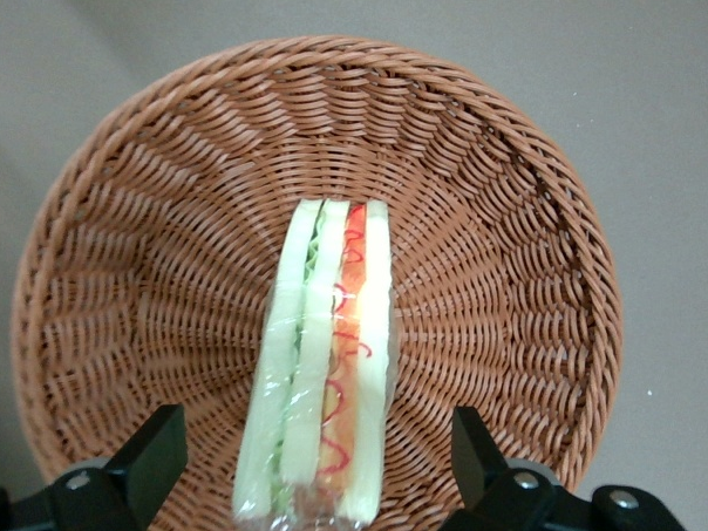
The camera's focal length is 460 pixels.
The gripper needs to line up with the basket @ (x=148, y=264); what side-to-side move does that take, in centimeters? Reply in plain English.
=> 10.4 centimeters to the left.
Robot, how far forward along the gripper's pointing direction is the basket from your fingertips, in centimeters? Reply in plain English.
=> Still 9.9 centimeters.
Is the basket higher or lower than the gripper's aim point in the wrist camera, and by what distance, in centimeters? Reply in plain English.
=> Just 3.8 centimeters up.
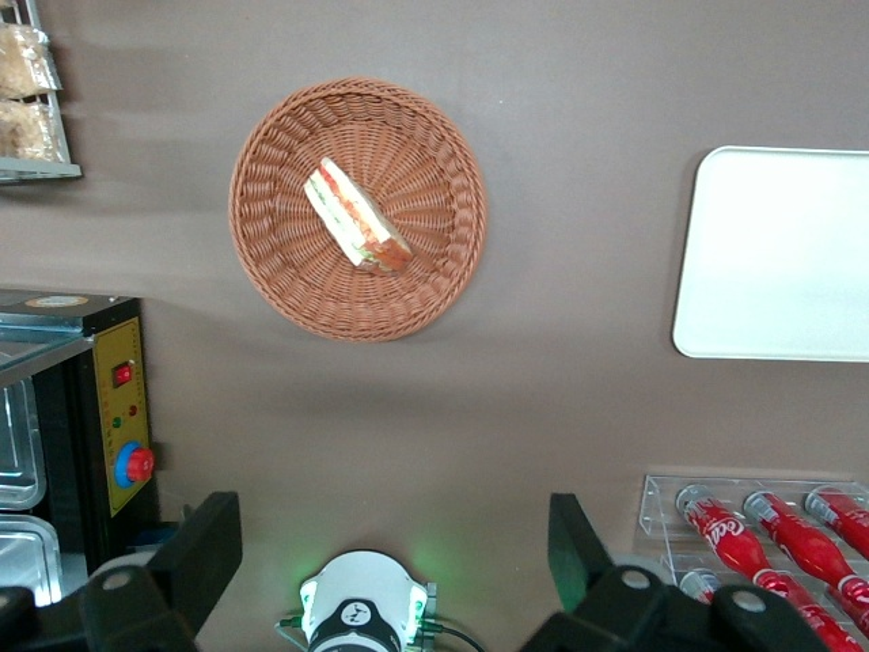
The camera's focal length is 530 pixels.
The gripper needs to line up with the sandwich; what side-to-side move does that take, in centimeters? Reply in plain English.
=> 5.5 centimeters to the left.
Robot, how far forward along the gripper's pointing direction is the sandwich from your fingertips, in centimeters? Reply in plain English.
=> Still 39.0 centimeters.
Is the sandwich higher or lower than the gripper's aim point in the wrist camera, and by what distance, in centimeters? Reply in plain English.
=> Just 8.2 centimeters up.
